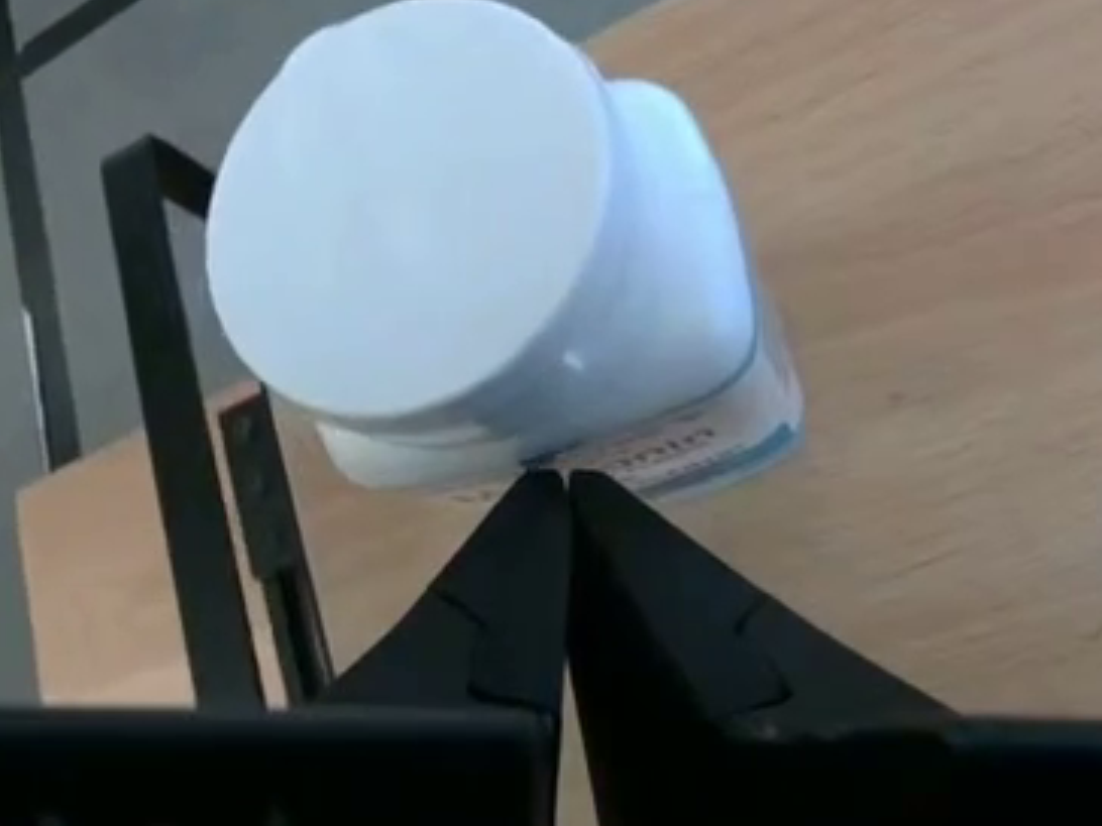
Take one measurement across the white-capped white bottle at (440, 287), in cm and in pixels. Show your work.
Actual span ≈ 4.8 cm
Opposite edges: (247, 362), (725, 179)
Apparent span = √((725 − 247)² + (362 − 179)²) = 512 px
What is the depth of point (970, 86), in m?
0.140
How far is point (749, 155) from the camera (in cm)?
15.0
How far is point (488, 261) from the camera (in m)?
0.075
